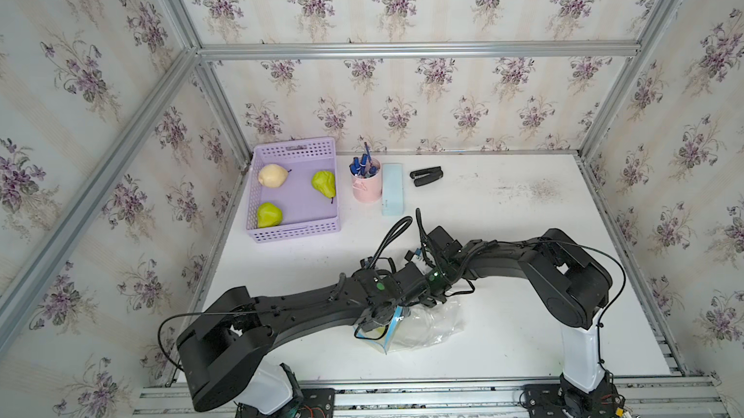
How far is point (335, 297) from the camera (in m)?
0.53
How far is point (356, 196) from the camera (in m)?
1.10
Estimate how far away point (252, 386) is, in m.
0.52
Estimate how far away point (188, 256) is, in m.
0.95
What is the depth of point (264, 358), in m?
0.43
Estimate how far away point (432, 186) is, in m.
1.14
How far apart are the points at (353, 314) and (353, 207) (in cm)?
57.0
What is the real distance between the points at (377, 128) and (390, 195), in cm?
25.0
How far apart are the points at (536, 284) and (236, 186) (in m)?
1.02
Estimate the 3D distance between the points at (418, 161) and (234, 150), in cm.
62.6
